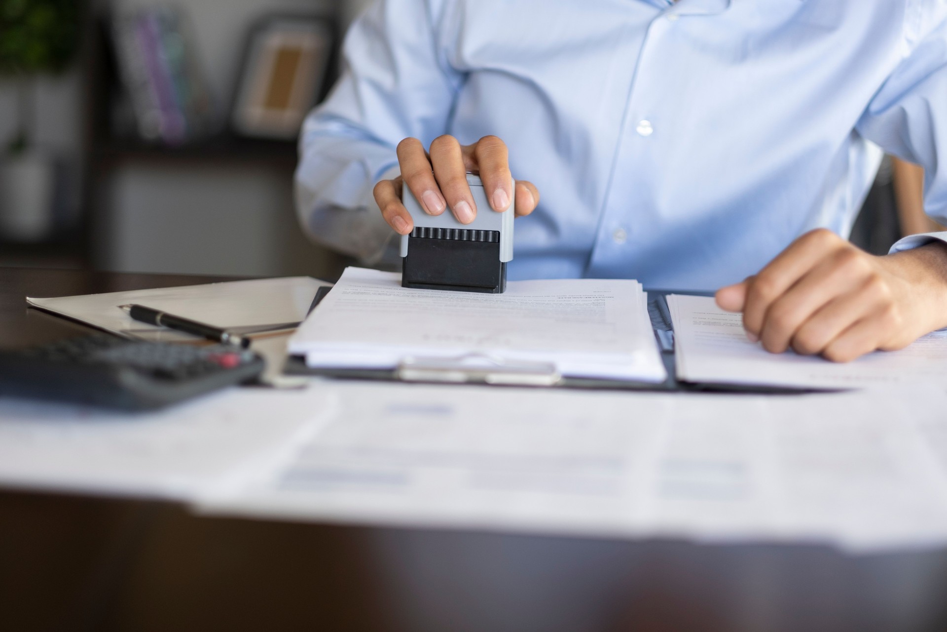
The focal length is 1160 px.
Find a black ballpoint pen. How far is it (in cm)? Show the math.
Pixel: (184, 325)
Edges: (118, 306), (249, 343)
Size in pixels = √((249 - 118)² + (343 - 306)²) = 136 px
Real size ≈ 9.7 cm
Distance from the camera = focal length × real size / size in pixels = 1160 × 9.7 / 136 = 82.7 cm
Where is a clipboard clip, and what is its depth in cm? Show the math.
Pixel: (478, 371)
Edges: (397, 369), (562, 376)
Size in pixels = √((562 - 397)² + (376 - 369)²) = 165 px
Real size ≈ 10.4 cm
Distance from the camera = focal length × real size / size in pixels = 1160 × 10.4 / 165 = 73.1 cm
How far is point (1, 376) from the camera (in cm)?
64.8
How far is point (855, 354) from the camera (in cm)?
79.0
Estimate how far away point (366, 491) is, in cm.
57.6
